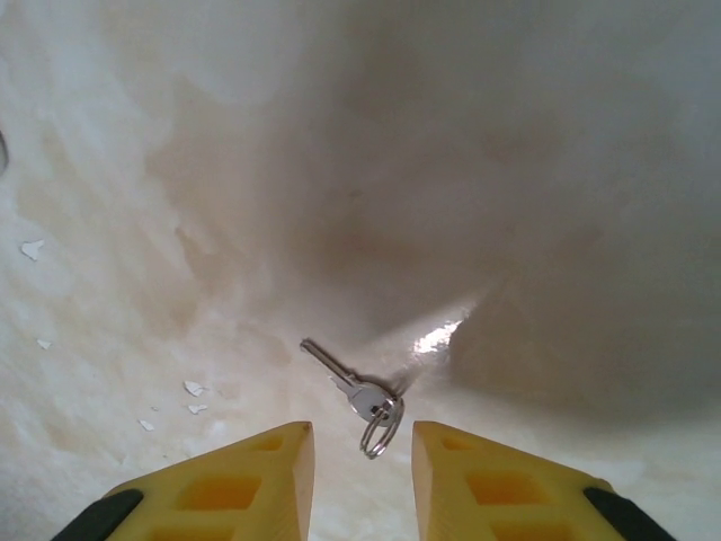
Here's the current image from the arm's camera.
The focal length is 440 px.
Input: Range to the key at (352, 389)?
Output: The key at (352, 389) sits about 11.2 centimeters away.
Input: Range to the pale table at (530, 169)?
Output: The pale table at (530, 169) sits about 7.0 centimeters away.
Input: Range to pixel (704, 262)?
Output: Pixel (704, 262) sits about 6.6 centimeters away.
